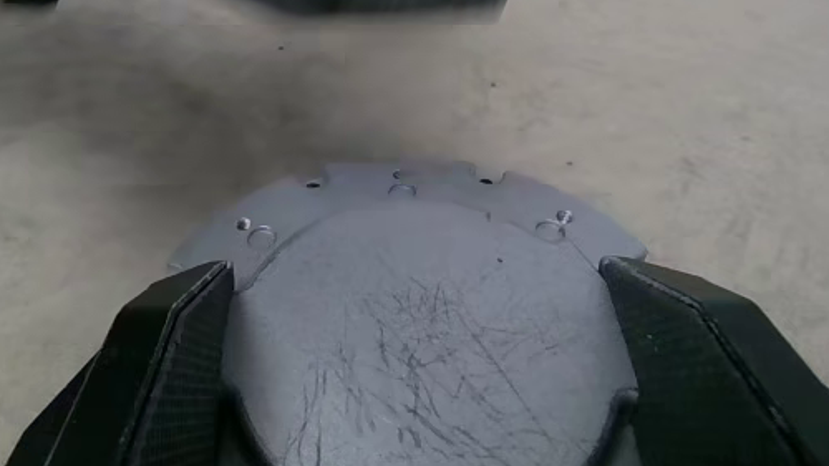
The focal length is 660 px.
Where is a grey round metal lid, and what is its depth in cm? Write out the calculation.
Location: (430, 367)
Opposite edges: (226, 356), (625, 356)
Apparent span = 625 - 226 = 399 px
Actual span ≈ 5.8 cm
Depth = focal length · actual span / apparent span = 660 · 5.8 / 399 = 9.6 cm
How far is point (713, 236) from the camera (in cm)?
15.0
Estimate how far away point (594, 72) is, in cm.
19.5
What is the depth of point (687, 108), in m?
0.184
